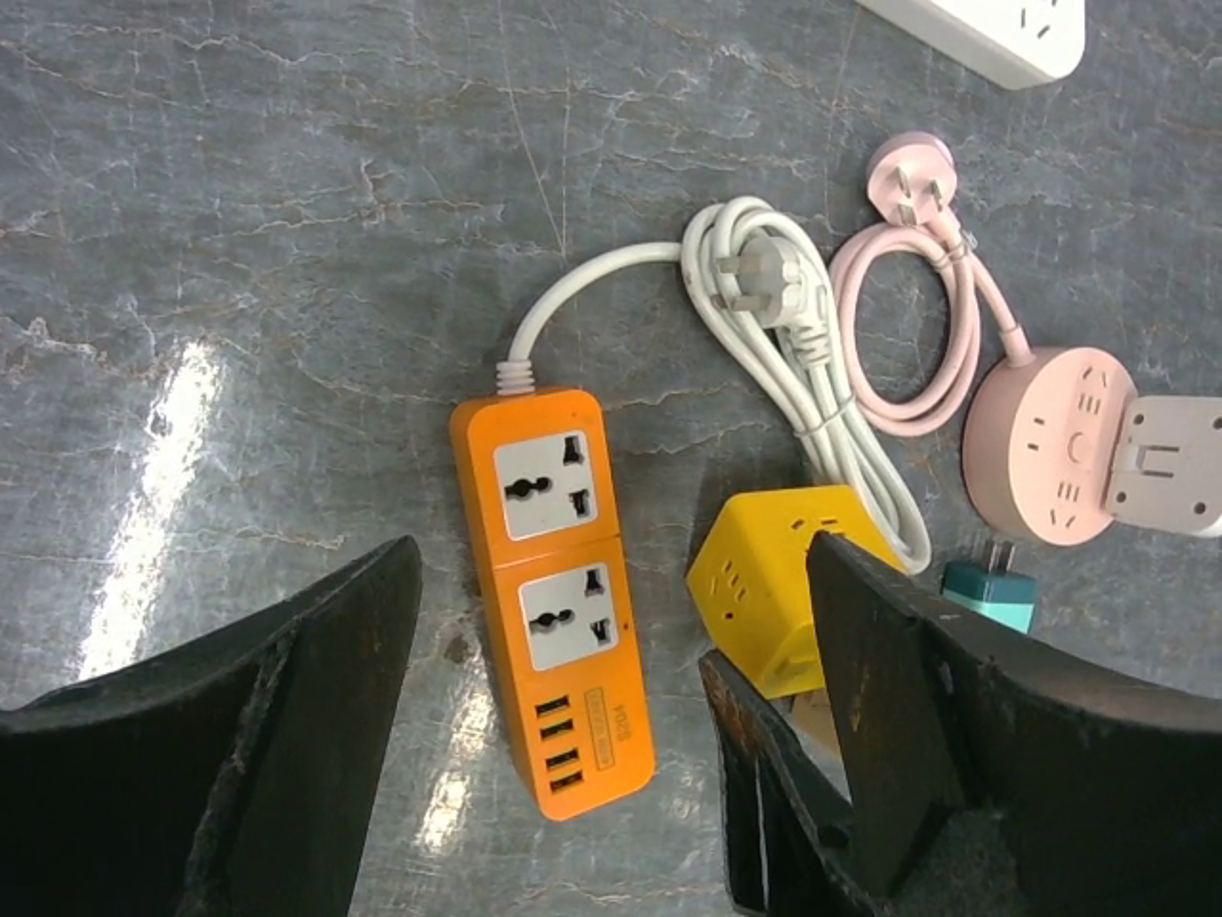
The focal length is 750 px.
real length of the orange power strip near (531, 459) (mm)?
158 millimetres.
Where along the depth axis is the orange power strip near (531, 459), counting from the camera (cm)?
25.9 centimetres.
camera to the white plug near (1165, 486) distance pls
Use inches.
13.8 inches.
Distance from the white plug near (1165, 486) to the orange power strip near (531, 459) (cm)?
30.3 centimetres.
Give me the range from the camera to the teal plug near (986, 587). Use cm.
36.4 centimetres.
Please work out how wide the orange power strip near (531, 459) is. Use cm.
5.1 centimetres.
